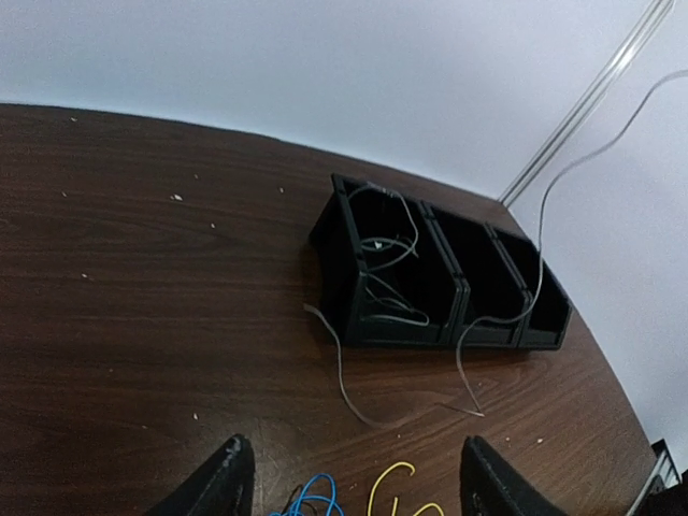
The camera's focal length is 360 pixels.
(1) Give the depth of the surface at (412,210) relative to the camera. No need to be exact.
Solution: approximately 42 cm
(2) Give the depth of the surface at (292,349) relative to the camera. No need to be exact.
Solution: approximately 31 cm
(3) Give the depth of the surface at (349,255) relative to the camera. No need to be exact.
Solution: approximately 32 cm
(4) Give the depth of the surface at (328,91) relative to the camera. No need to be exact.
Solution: approximately 53 cm
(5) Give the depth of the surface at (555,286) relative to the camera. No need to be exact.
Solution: approximately 49 cm
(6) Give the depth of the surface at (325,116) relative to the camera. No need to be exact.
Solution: approximately 57 cm
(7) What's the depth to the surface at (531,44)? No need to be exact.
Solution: approximately 55 cm
